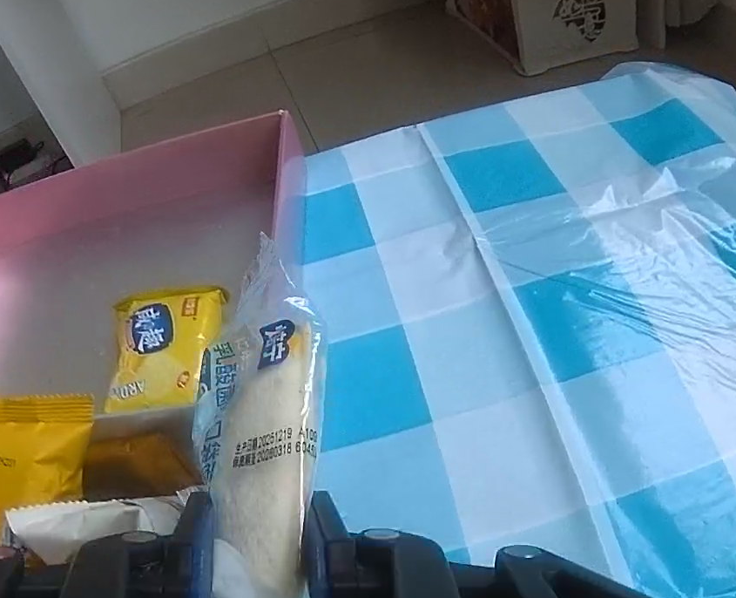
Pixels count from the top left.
Determine the distance from the spot at pixel (419, 285) to the spot at pixel (182, 35). [cm] Just the number.
Answer:
107.3
I want to know how far the yellow snack packet at (159, 346) is from the camera. [cm] Just the number.
Answer:
28.4
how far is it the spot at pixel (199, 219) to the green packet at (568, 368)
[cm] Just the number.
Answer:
No green packet visible.
